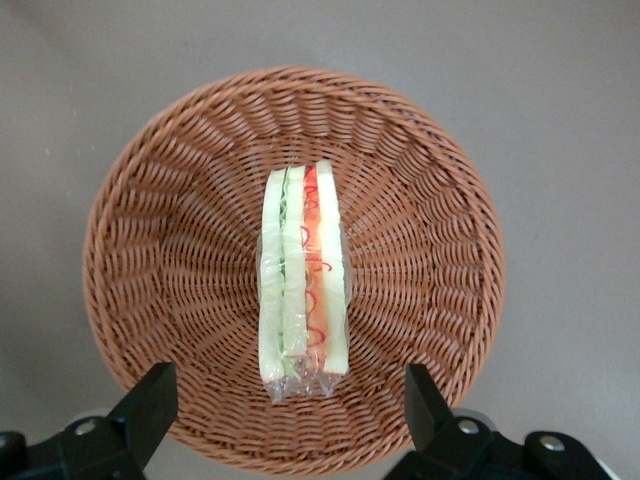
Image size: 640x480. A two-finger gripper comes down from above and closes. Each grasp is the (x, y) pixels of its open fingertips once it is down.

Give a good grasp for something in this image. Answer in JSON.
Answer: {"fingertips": [[244, 276], [362, 263]]}

